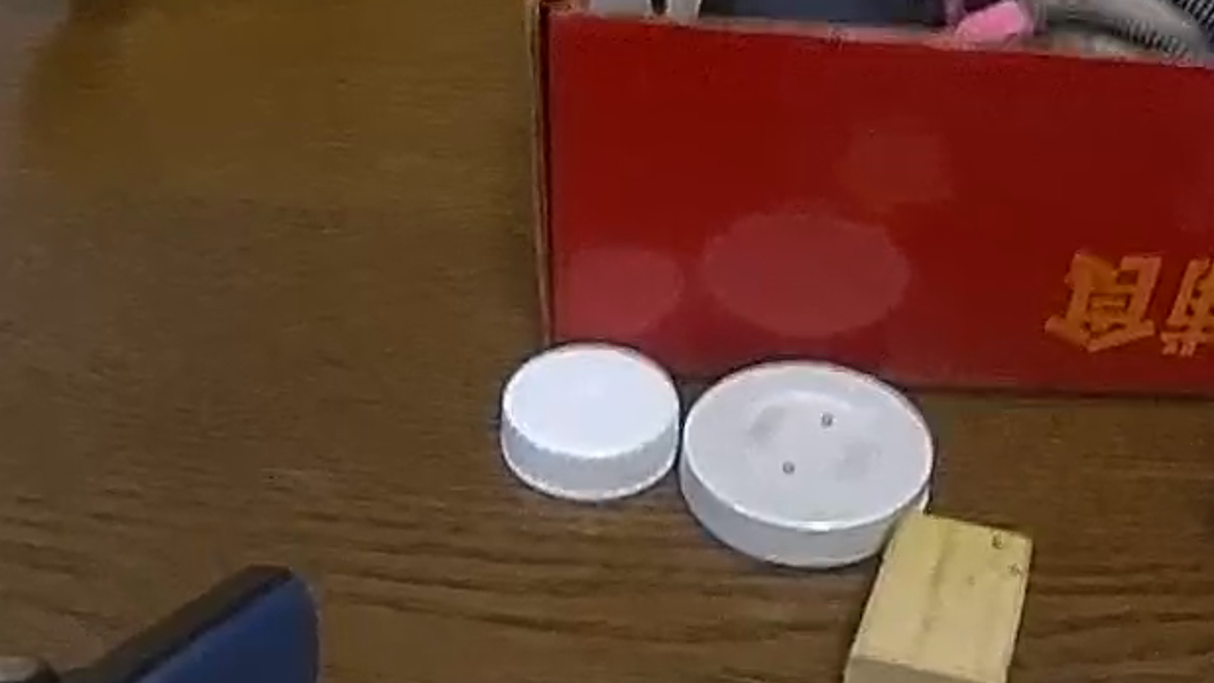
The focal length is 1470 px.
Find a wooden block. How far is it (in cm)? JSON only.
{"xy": [939, 619], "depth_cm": 20.0}
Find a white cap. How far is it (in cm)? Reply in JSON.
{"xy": [593, 426], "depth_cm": 23.4}
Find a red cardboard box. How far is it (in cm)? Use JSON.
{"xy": [1189, 243], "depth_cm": 24.2}
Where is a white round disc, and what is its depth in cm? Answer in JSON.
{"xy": [805, 467], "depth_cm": 22.9}
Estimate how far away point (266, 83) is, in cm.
34.7
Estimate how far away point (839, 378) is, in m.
0.25
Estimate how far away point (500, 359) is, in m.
0.26
